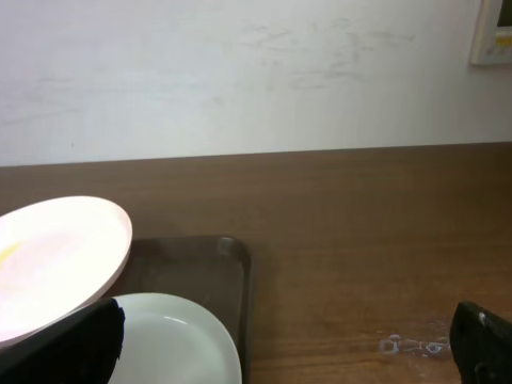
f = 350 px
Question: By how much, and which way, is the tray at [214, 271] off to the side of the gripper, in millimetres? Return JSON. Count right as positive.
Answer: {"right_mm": -74}

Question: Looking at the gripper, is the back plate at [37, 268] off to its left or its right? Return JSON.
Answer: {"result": "left"}

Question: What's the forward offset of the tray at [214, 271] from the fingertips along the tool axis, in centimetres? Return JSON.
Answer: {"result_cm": 21.9}

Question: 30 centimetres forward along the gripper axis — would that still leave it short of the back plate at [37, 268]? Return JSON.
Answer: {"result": false}

